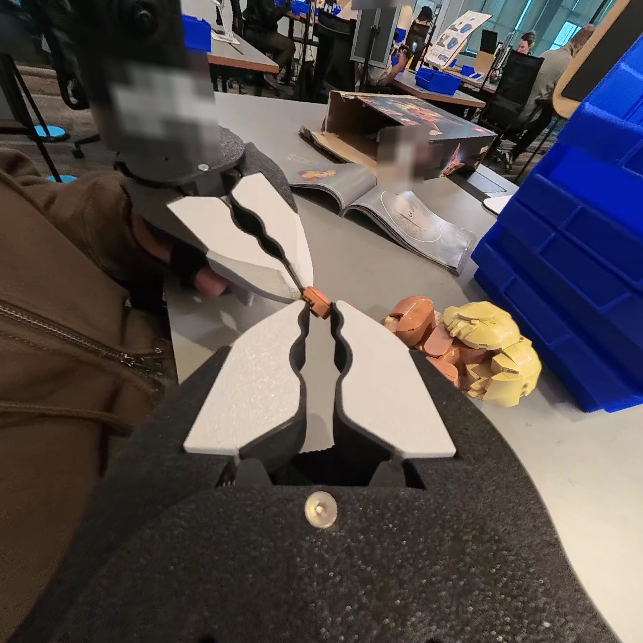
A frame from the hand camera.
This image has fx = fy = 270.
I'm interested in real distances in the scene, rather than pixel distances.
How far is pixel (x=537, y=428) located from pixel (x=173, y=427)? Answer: My estimate is 277 millimeters.
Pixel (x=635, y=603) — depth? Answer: 161 millimeters or so.
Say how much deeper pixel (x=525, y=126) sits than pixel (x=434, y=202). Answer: My estimate is 2585 millimeters.
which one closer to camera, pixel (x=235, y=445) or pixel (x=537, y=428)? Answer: The closer one is pixel (x=235, y=445).
